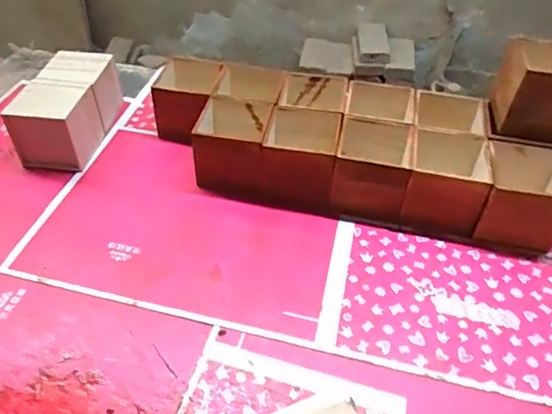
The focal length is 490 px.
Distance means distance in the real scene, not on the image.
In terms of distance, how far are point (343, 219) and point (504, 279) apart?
0.897ft

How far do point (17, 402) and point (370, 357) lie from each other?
0.48m

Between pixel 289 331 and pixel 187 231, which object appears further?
pixel 187 231

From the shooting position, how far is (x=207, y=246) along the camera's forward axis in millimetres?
803

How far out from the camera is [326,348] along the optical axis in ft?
2.32

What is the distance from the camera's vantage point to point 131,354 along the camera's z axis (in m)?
0.69

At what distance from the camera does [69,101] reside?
0.91m

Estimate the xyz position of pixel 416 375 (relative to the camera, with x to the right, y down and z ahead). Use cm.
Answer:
(19.2, 23.1, 67.9)

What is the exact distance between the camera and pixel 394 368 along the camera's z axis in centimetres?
68.7

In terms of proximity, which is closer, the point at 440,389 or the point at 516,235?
the point at 440,389

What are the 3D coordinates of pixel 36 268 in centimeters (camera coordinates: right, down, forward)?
(-38.9, 10.1, 77.7)

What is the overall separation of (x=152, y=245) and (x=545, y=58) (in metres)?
0.77

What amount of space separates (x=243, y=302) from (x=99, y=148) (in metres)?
0.48

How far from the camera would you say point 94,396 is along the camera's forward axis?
25.00 inches

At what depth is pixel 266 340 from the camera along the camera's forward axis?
0.70 meters

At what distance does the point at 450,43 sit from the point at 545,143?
1.04m

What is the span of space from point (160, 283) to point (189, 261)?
0.06 metres

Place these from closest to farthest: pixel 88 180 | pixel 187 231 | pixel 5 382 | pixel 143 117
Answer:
pixel 5 382, pixel 187 231, pixel 88 180, pixel 143 117

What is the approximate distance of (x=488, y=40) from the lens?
172.1 centimetres

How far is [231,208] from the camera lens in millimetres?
862

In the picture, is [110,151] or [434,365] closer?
[434,365]

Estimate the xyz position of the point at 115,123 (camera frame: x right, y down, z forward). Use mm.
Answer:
(-353, -183, 1055)

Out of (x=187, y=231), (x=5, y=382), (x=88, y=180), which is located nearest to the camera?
(x=5, y=382)
